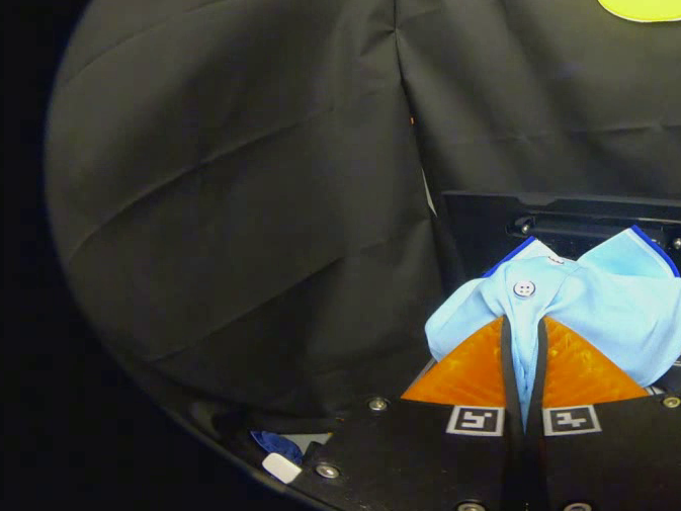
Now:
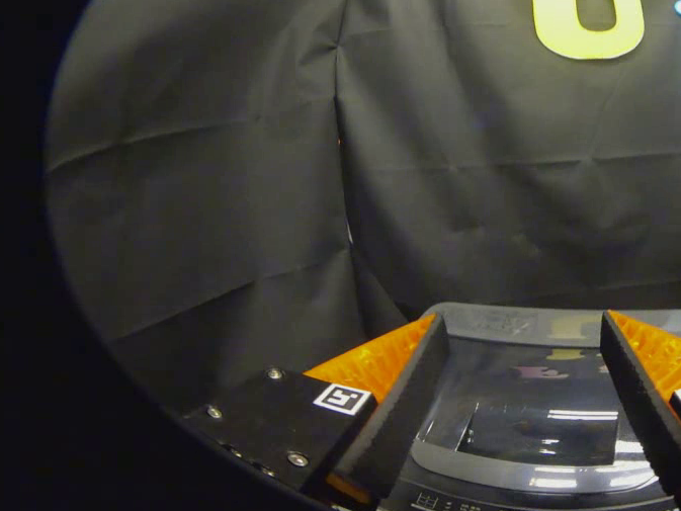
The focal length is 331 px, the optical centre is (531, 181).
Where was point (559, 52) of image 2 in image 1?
[622, 15]
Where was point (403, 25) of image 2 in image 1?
[456, 1]
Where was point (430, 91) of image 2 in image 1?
[495, 64]
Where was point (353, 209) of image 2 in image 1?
[433, 180]
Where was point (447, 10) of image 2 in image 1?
out of view
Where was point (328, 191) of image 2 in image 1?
[406, 168]
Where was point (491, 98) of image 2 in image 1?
[557, 67]
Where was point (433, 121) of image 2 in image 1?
[502, 94]
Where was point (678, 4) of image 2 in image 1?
out of view
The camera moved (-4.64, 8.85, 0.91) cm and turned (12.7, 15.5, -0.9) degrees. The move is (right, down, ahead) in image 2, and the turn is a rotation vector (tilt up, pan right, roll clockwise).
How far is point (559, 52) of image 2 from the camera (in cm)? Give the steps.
Same point in image 1: (622, 15)
Lens distortion: too large to triangulate
Depth: about 75.8 cm
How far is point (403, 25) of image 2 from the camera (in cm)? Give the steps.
Same point in image 1: (456, 1)
Lens distortion: too large to triangulate
Depth: about 69.1 cm
